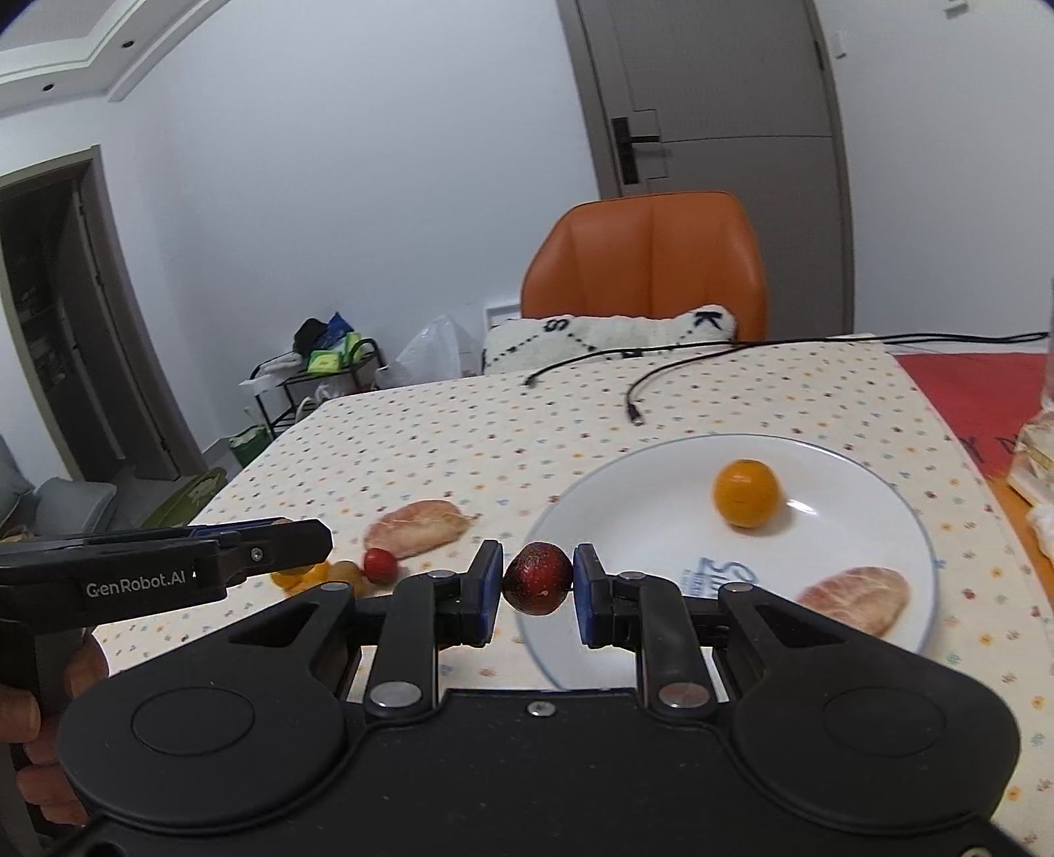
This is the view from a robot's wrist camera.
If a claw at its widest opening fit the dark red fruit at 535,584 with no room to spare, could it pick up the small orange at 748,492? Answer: no
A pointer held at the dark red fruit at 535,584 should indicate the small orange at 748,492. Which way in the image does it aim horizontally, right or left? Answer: right
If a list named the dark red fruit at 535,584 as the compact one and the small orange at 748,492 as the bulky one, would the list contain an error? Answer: no
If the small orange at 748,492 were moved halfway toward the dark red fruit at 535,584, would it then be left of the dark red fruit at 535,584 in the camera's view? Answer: no
